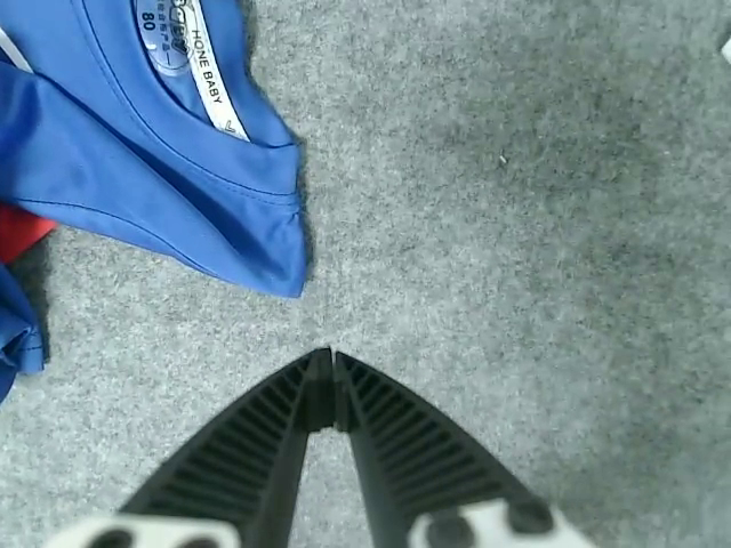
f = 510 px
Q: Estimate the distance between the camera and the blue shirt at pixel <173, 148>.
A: approx. 21.2 cm
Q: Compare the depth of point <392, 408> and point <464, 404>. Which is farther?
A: point <464, 404>
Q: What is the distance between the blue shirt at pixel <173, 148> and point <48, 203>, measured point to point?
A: approx. 5.8 cm
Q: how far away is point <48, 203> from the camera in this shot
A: approx. 21.7 cm
